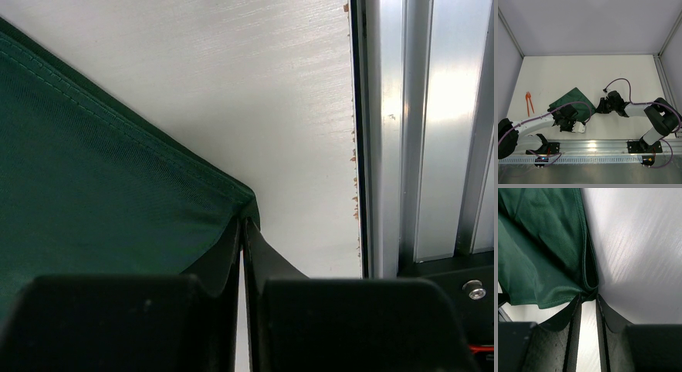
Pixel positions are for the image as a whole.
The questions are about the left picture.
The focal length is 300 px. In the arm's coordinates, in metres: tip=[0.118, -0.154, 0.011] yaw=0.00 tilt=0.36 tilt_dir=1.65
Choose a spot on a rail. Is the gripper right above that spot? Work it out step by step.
Rail: at (417, 131)
Spot straight below the gripper: (240, 219)
Offset right in the image ≈ 0.076 m
Offset up in the image ≈ 0.047 m
Image right, in the arm's axes = (cos(yaw), sin(yaw)) = (cos(0.00), sin(0.00)) = (1.000, 0.000)
Image up, in the arm's axes = (-sin(yaw), cos(yaw)) = (0.000, 1.000)
Move = offset right × image right + offset up × image up = 0.076 × (1.000, 0.000) + 0.047 × (0.000, 1.000) = (0.076, 0.047) m
Goal = tip + move = (0.118, -0.154) + (0.076, 0.047) = (0.194, -0.107) m
Length of the move = √(0.076² + 0.047²) = 0.089 m
Lined up (within 0.02 m)? 0.089 ≥ 0.02, so no
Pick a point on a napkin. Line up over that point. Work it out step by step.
Napkin: at (100, 193)
Spot straight below the gripper: (240, 219)
Offset right in the image ≈ -0.064 m
Offset up in the image ≈ 0.020 m
Image right, in the arm's axes = (cos(yaw), sin(yaw)) = (cos(0.00), sin(0.00)) = (1.000, 0.000)
Image up, in the arm's axes = (-sin(yaw), cos(yaw)) = (0.000, 1.000)
Move = offset right × image right + offset up × image up = -0.064 × (1.000, 0.000) + 0.020 × (0.000, 1.000) = (-0.064, 0.020) m
Goal = tip + move = (0.118, -0.154) + (-0.064, 0.020) = (0.054, -0.134) m
Length of the move = √((-0.064)² + 0.020²) = 0.067 m
Lined up before moving (within 0.02 m)? 0.067 ≥ 0.02, so no
